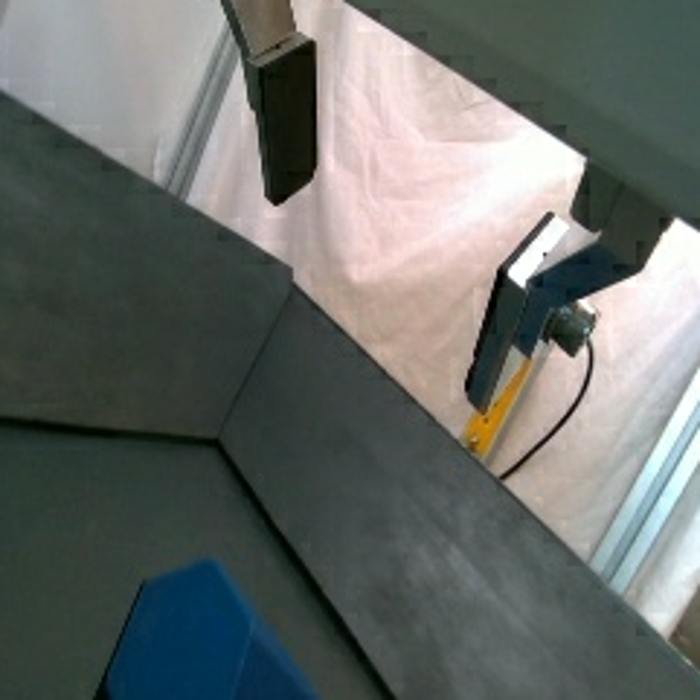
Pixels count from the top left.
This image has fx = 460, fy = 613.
1. camera to pixel (634, 564) distance pls
[inches]
18.0 inches
2. Compute the depth of pixel (332, 521) in camera coordinates. [inches]
18.1 inches
3. which is nearer, pixel (373, 570) or pixel (280, 117)
Pixel (280, 117)
4. depth of pixel (56, 117)
[inches]
33.2 inches
